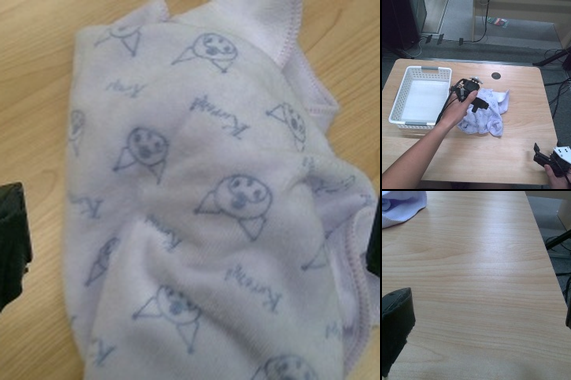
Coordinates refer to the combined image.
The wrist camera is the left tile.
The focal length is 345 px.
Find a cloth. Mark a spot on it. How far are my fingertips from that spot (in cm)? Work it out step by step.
Where the fingertips would meet: at (192, 212), depth ≈ 11.4 cm
Cloth: at (208, 206), depth ≈ 13.5 cm
Forward = object depth - fingertip depth = 13.5 - 11.4 = 2.1 cm
Right of the fingertips ≈ 0.8 cm
Down from the fingertips ≈ -0.1 cm
Total distance = √(forward² + right² + down²) = √(2.1² + 0.8² + (-0.1)²) = 2.2 cm
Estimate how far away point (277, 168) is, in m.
0.129
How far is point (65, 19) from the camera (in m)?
0.221
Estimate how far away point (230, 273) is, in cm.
13.6
